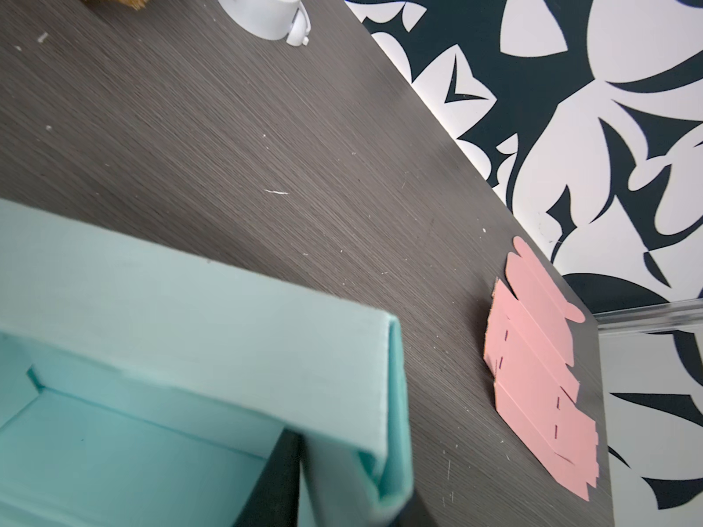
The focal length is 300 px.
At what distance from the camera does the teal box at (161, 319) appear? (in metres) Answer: Roughly 0.082 metres.
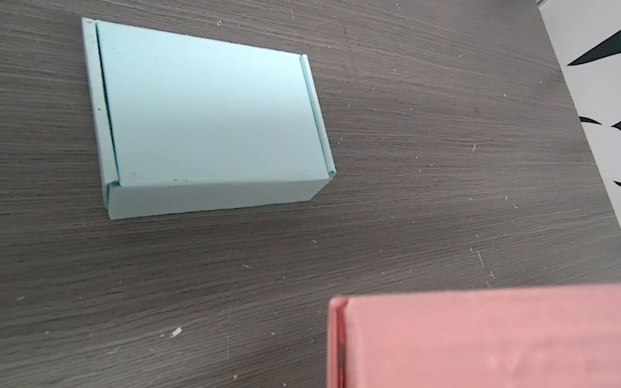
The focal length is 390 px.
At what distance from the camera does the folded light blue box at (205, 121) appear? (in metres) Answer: Roughly 0.263 metres.
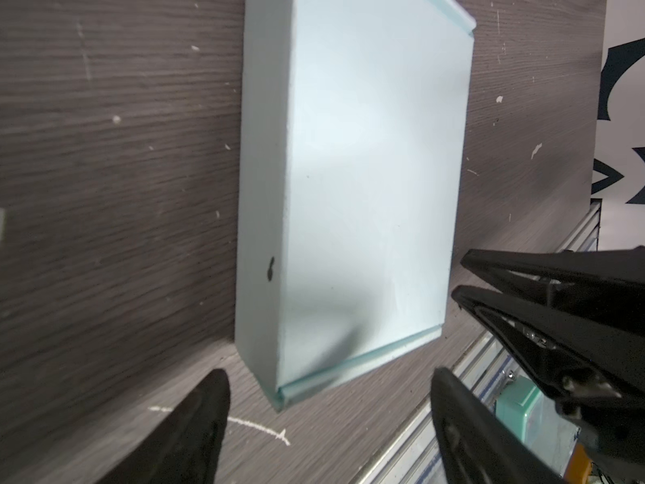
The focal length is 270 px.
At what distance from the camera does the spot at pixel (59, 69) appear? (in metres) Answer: Roughly 0.080 metres.
